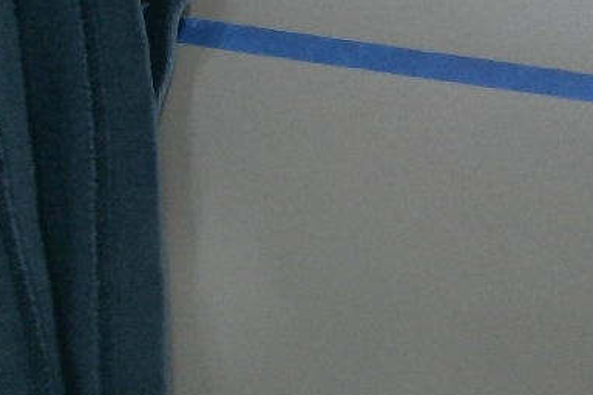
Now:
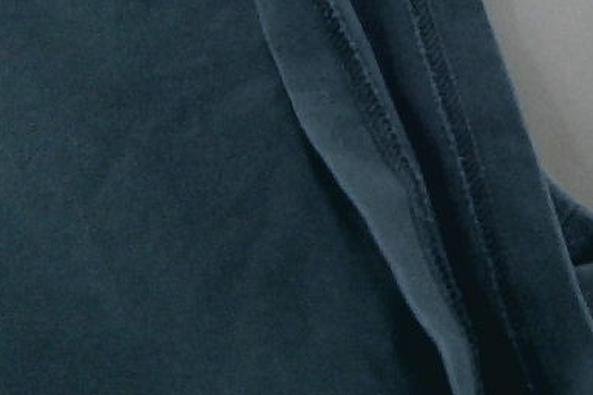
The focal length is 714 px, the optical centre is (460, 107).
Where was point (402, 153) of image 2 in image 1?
out of view
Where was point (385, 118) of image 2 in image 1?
[45, 370]
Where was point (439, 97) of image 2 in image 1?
[98, 360]
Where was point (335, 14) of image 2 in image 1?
[23, 267]
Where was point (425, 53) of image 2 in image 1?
[96, 315]
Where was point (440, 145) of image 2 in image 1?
out of view
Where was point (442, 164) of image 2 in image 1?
out of view
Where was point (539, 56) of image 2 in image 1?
[205, 326]
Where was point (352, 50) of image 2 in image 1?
[31, 302]
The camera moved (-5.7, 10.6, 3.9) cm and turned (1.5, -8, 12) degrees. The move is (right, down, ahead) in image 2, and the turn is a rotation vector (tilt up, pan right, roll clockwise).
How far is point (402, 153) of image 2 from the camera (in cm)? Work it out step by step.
In image 1: out of view, so can't triangulate
Depth ≈ 19.1 cm
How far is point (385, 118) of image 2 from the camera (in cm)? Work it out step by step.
In image 1: (45, 370)
Lens distortion: small
Corrected for the turn = (45, 370) rotated by (-1.5, 8, -12) degrees = (225, 441)
Shift in y = 441 − 118 = 323 px
Pixels from centre = 441 − 107 = 334 px
Depth = (focal length × move down − pixels from centre × move ahead) / shift = (714 × 10.6 − 334 × 3.9) / 323 = (7568.4 − 1302.6) / 323 = 6265.8 / 323 = 19.4 cm
